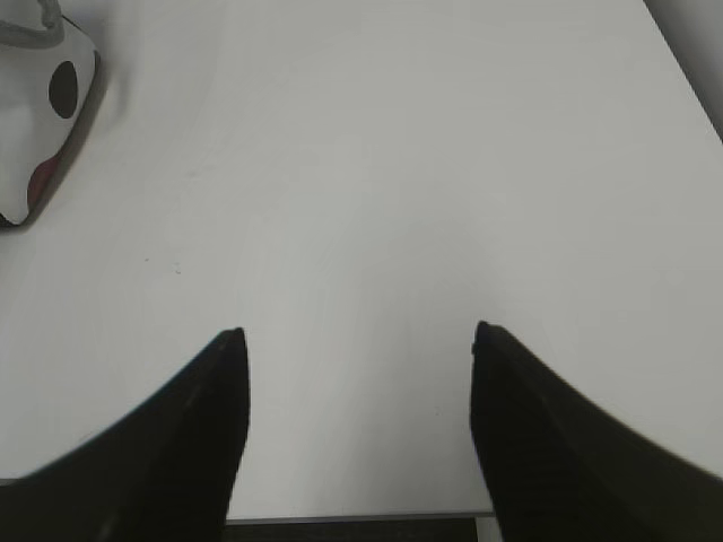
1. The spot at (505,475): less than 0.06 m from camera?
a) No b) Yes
a) No
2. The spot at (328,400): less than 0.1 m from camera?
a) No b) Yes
a) No
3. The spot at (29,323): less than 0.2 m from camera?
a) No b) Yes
a) No
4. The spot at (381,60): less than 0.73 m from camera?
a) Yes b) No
a) Yes
